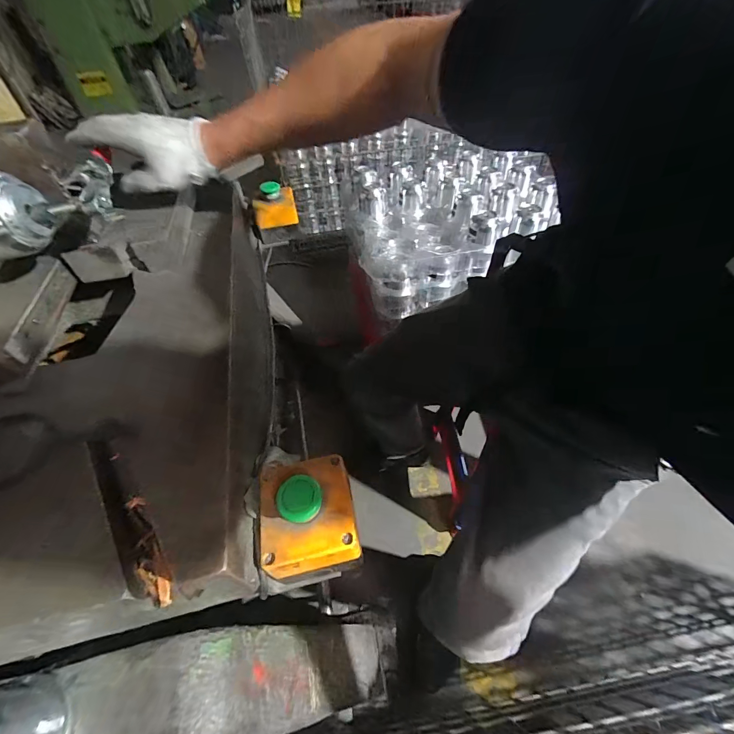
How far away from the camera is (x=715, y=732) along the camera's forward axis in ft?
1.607

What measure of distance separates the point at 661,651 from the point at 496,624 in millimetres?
643

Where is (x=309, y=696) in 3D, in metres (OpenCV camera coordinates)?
(-0.069, 0.393, 0.440)

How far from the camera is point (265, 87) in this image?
1.786 meters

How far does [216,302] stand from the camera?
0.393m

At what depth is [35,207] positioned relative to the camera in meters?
0.328

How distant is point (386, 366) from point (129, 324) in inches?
14.70

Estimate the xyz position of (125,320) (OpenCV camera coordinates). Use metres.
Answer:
(-0.263, -0.051, 0.393)

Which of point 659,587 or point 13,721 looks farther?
point 659,587

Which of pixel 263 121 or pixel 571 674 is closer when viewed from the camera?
pixel 263 121

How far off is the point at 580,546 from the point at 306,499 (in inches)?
14.47

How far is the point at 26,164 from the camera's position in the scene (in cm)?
34.1

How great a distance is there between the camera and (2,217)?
1.003ft

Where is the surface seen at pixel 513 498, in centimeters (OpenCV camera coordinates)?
(19.8, 17.7, 48.8)

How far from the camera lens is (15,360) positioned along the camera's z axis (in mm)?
334

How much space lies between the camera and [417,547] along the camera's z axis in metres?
0.932

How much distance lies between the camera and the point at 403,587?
88.6cm

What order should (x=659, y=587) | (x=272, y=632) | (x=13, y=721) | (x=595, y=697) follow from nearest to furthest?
(x=13, y=721)
(x=272, y=632)
(x=595, y=697)
(x=659, y=587)

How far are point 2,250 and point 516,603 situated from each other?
25.48 inches

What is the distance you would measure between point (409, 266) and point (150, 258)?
1.734ft

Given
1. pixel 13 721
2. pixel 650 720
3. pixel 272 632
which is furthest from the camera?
pixel 650 720

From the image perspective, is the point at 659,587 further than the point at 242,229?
Yes

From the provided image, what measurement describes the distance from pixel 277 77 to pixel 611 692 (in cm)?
240.8
